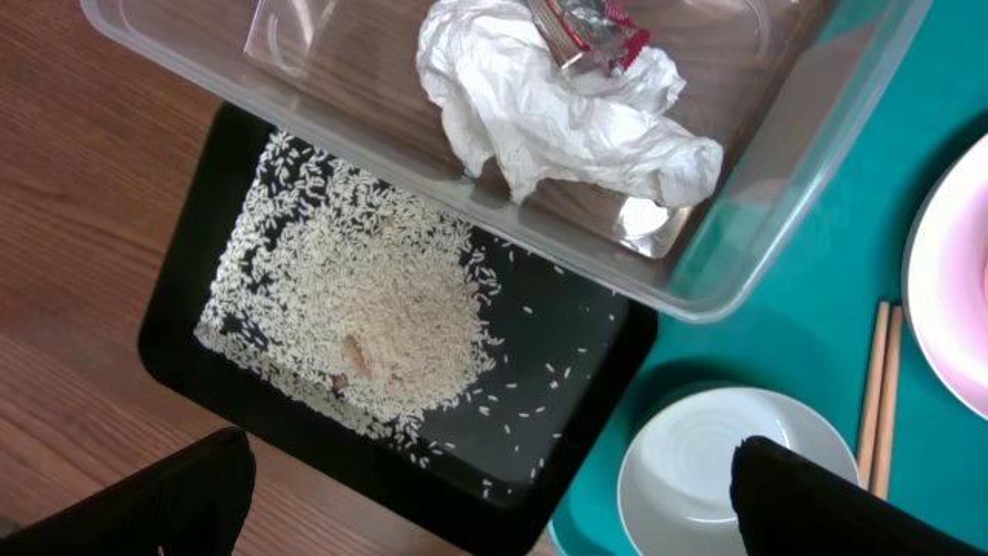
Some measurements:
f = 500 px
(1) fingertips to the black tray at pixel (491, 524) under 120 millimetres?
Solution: No
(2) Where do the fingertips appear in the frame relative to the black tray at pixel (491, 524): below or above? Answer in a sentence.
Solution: The fingertips appear above the black tray at pixel (491, 524) in the frame.
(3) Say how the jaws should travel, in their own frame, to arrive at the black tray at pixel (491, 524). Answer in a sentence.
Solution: The gripper should go 3 millimetres left, 212 millimetres down and 150 millimetres forward.
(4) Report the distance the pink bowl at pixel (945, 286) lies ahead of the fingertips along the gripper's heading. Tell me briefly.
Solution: Roughly 164 millimetres.
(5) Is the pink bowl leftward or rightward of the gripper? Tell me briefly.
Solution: From what I can see, right.
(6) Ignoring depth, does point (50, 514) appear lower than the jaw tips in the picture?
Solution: Yes.
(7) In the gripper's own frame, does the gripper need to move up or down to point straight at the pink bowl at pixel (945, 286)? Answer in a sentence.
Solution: In the gripper frame, pointing straight at the pink bowl at pixel (945, 286) requires the gripper to move down.
